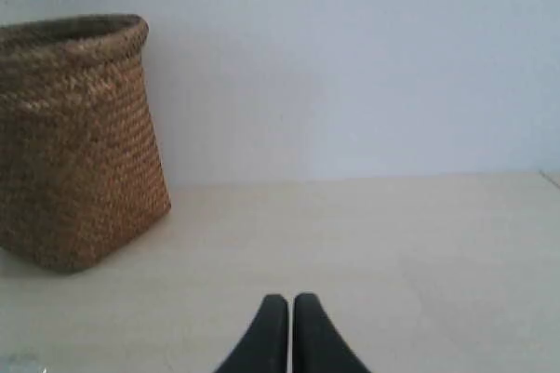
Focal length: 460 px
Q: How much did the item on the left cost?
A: I can't tell its price from a photo.
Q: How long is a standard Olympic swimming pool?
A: An Olympic swimming pool is 50 metres long.
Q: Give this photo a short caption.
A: Woven container on a pale surface
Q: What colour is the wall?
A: Pale bluish white
Q: how far ahead along the gripper direction is the wicker basket @ (x=79, y=139)
Answer in cm. Number only.
A: 33.4
Q: Horizontal alignment with the wicker basket @ (x=79, y=139) requires moving which way, left or right?
A: left
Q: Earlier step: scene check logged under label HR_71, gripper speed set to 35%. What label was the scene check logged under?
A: The scene check was logged under label HR_71.
